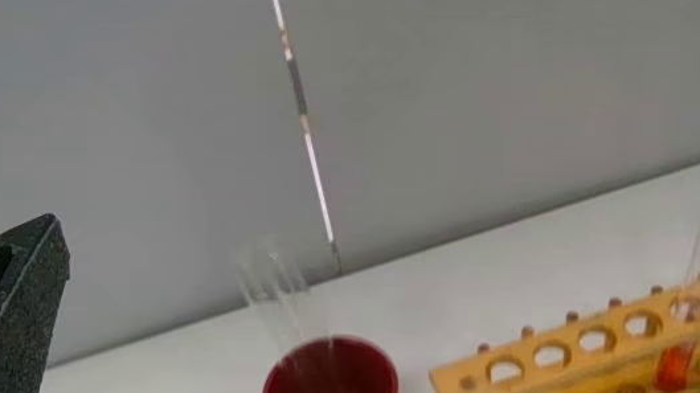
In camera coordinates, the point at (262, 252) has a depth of 0.671 meters.
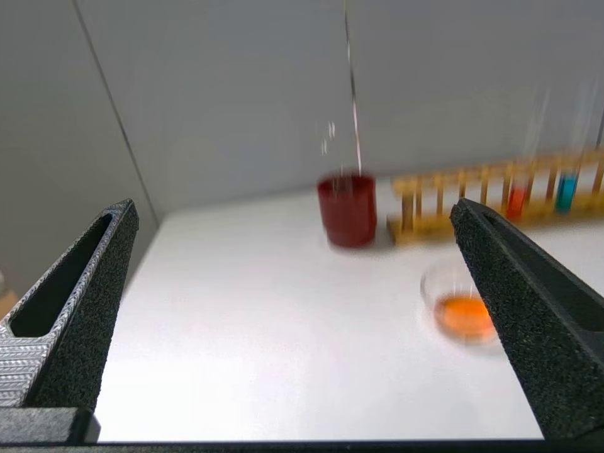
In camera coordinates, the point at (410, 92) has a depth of 0.678 meters.
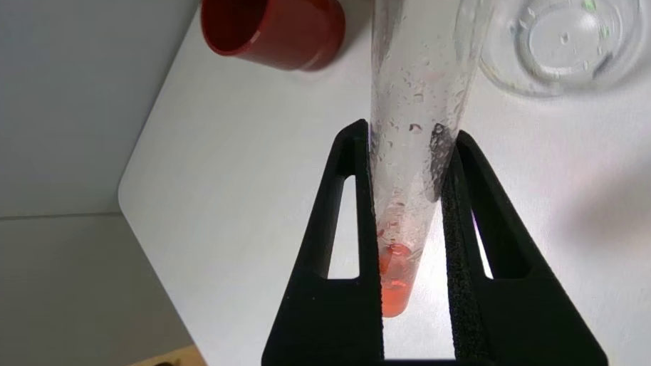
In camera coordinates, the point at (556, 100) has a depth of 0.272 meters.
